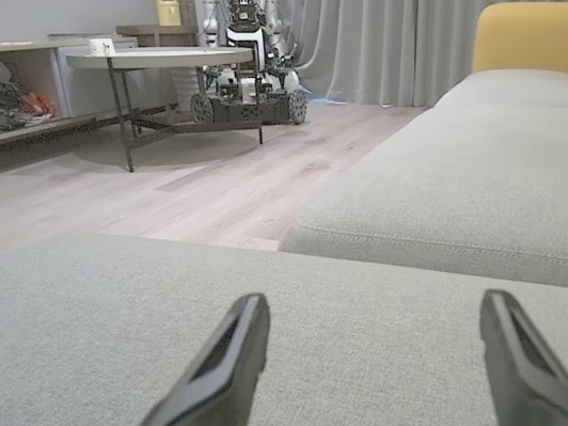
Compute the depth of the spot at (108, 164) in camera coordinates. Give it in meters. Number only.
2.53

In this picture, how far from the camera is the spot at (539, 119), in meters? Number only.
1.23

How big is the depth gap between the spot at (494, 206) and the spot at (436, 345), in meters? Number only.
0.34

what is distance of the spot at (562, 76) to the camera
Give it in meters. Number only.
2.27

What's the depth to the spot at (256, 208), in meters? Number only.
1.86

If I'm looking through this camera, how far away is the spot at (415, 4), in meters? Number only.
3.70

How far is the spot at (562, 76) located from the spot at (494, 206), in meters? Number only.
1.93

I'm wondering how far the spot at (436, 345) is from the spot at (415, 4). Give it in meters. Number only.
3.77

